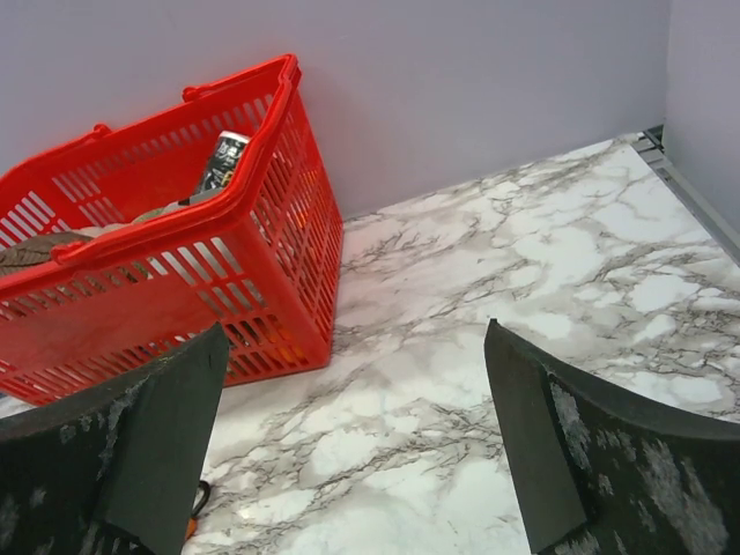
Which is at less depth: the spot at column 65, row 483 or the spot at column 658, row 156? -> the spot at column 65, row 483
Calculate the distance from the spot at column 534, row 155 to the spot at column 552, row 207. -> around 11.7 centimeters
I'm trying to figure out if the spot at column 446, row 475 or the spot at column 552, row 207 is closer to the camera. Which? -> the spot at column 446, row 475
